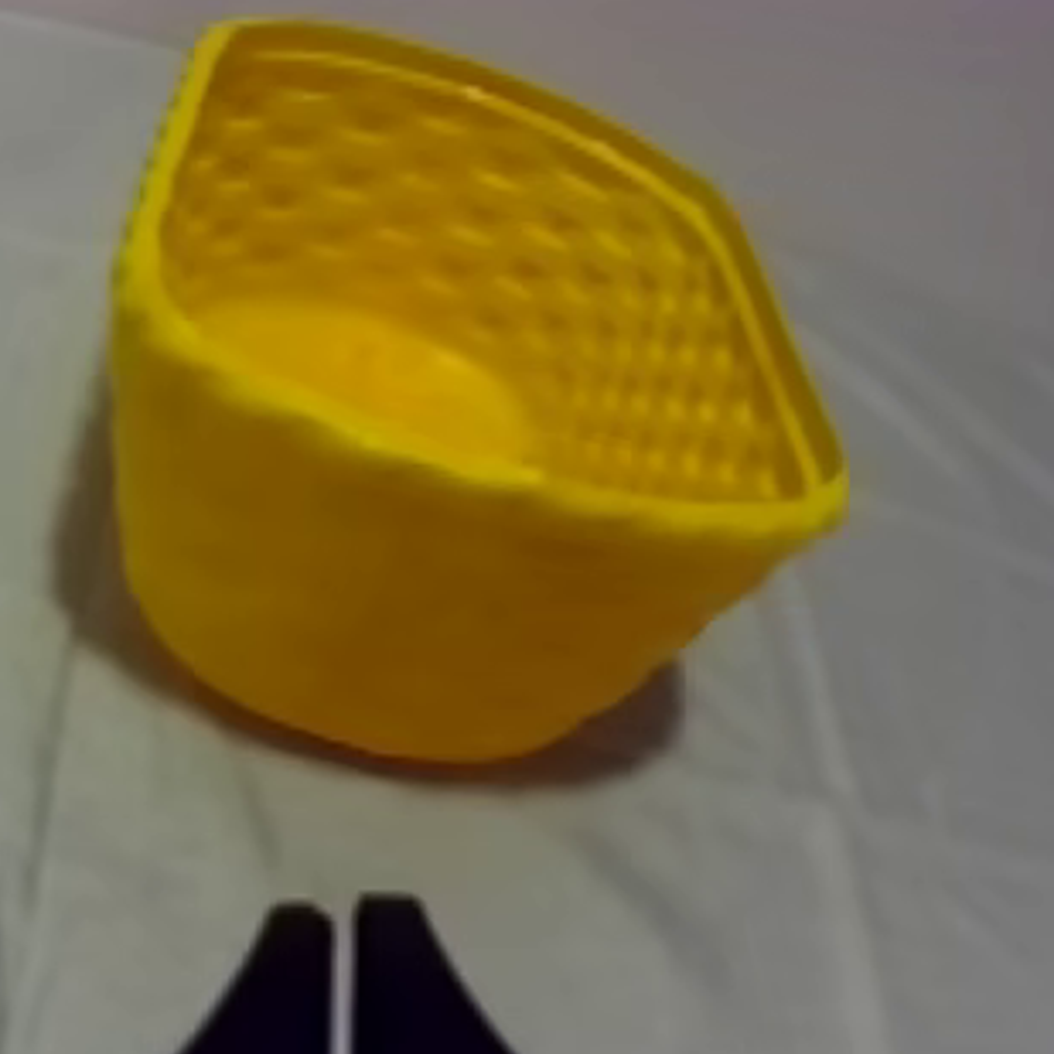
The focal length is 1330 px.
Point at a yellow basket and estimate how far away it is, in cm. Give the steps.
Pixel: (373, 591)
Edges: (113, 306), (812, 539)
Span in the image = √((812 − 113)² + (539 − 306)²) = 737 px
Real span ≈ 15.2 cm
Distance = focal length × real span ÷ span in the image = 1330 × 15.2 ÷ 737 = 27.4 cm
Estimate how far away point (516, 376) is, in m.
0.439
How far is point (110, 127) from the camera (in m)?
0.491
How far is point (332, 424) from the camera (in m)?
0.236
